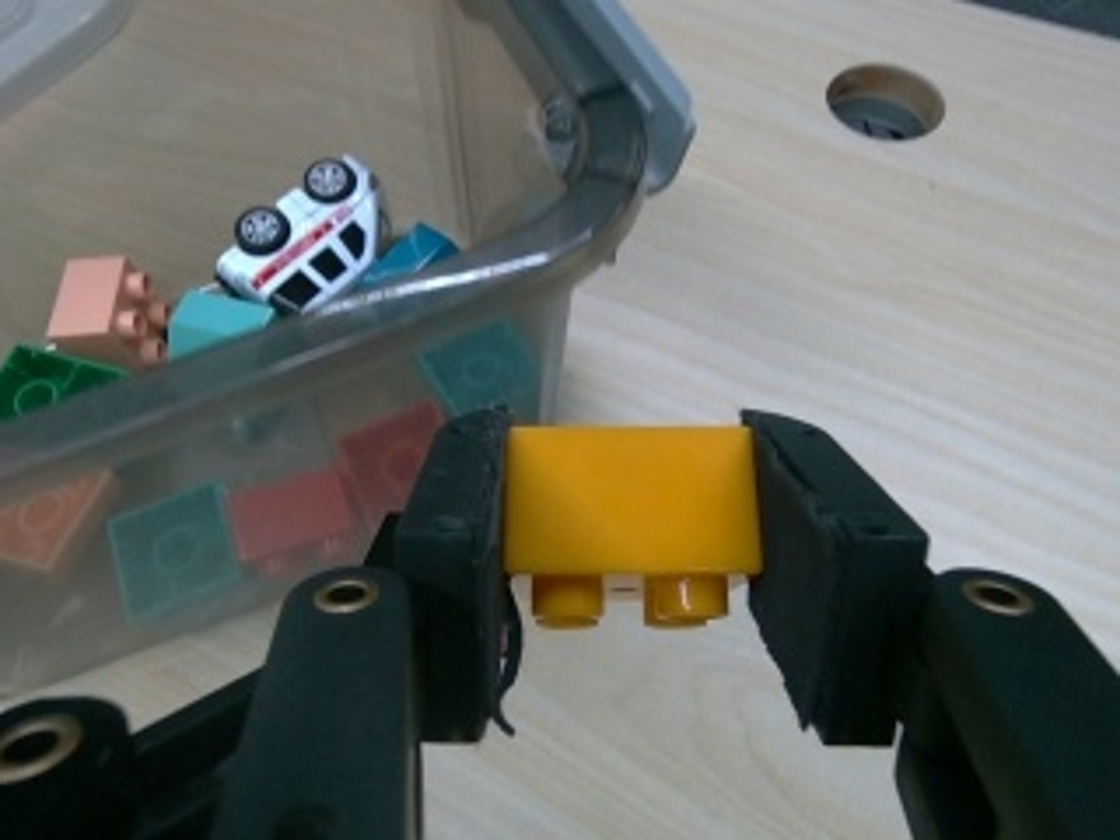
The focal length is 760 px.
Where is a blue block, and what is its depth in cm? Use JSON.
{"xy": [211, 316], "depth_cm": 23.6}
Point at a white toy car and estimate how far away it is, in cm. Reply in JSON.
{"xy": [299, 253], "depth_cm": 24.0}
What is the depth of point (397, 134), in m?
0.327
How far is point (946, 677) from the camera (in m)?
0.064
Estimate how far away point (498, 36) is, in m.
0.184
